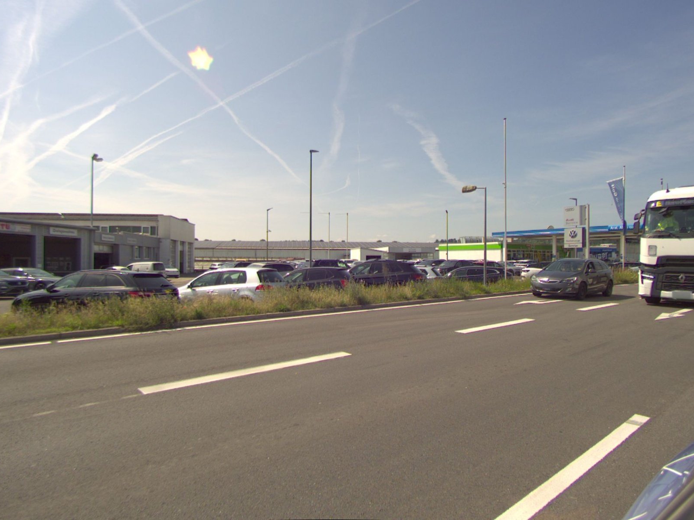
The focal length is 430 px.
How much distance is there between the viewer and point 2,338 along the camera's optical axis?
6.51 m

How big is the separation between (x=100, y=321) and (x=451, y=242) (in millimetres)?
69701

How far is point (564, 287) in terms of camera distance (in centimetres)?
1571

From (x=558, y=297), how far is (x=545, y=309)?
396 centimetres

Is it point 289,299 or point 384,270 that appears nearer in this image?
point 289,299

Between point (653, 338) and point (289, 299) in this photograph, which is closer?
point (653, 338)

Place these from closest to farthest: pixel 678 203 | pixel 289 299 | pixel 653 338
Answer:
pixel 653 338 → pixel 289 299 → pixel 678 203

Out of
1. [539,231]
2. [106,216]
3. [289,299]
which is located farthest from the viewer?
[539,231]

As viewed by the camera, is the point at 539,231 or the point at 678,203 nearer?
the point at 678,203

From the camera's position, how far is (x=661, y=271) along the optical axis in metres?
14.3

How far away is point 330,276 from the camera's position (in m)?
14.2

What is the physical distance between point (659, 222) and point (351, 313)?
12.1 m

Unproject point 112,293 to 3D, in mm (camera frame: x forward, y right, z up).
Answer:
(8036, -4462, -611)

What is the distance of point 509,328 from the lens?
9121 mm

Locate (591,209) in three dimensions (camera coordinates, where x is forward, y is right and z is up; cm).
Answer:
(2683, 1487, 300)

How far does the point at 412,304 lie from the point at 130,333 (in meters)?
7.79

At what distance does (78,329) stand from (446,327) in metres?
6.88

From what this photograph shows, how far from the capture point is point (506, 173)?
66.9ft

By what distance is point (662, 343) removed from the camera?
7.69m

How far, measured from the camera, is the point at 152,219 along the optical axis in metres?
54.2

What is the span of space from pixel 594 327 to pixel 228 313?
7890 millimetres

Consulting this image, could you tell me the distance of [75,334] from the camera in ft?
23.5

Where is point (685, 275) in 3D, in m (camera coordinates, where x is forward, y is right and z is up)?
(13.80, 10.49, -0.47)
